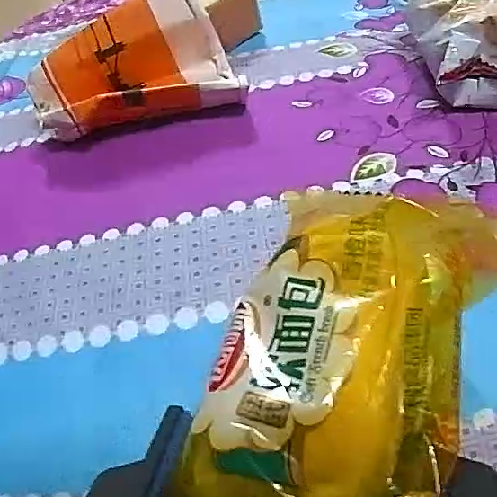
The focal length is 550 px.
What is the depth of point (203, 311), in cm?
15.7
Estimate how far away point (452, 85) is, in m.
0.20
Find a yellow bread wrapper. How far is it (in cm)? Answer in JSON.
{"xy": [319, 458], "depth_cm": 9.0}
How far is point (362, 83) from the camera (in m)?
0.23
